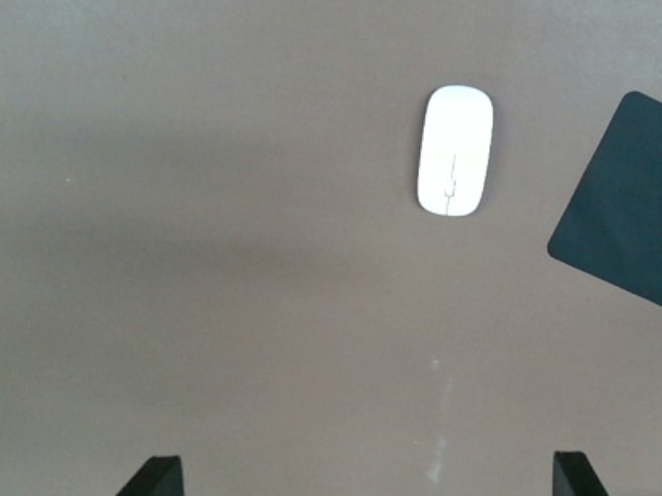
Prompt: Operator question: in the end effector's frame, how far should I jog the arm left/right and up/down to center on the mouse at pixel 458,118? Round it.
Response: The alignment correction needed for the mouse at pixel 458,118 in the gripper's frame is 5 centimeters to the right and 12 centimeters up.

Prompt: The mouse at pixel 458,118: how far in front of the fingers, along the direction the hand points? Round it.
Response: 38 centimeters from the fingertips.

